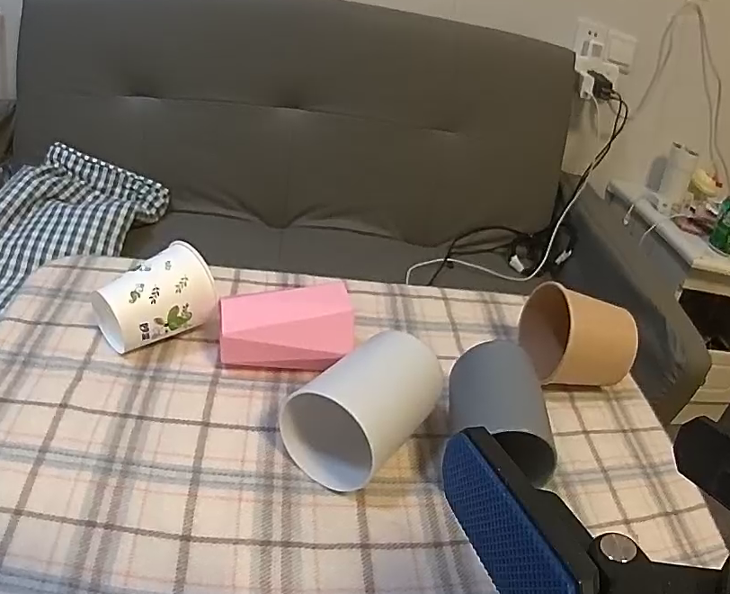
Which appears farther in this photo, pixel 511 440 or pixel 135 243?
pixel 135 243

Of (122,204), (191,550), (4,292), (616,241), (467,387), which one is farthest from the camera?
(616,241)

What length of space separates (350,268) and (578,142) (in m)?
0.67

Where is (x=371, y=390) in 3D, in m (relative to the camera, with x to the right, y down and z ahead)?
(0.005, 0.055, 0.329)

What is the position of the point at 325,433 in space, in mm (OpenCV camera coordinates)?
(-23, 90, 358)

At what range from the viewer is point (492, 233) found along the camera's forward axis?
115.7 cm

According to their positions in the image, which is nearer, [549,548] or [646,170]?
[549,548]

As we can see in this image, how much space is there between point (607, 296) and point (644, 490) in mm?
626

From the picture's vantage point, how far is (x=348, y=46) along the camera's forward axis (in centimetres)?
98.1

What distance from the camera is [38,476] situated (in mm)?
283

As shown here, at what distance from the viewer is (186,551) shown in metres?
0.28

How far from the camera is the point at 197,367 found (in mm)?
405

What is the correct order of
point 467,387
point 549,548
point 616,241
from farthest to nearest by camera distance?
point 616,241
point 467,387
point 549,548

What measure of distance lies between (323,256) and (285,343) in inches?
24.70

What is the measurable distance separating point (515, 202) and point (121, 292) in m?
0.94

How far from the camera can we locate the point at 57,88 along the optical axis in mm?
932

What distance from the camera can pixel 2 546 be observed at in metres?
0.23

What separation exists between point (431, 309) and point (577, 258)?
2.137 feet

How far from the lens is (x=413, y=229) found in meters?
1.13

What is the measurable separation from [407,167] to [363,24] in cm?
29.2

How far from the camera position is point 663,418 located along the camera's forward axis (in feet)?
2.65

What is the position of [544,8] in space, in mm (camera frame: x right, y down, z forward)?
(435, -611, 1066)

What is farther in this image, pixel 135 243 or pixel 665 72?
pixel 665 72
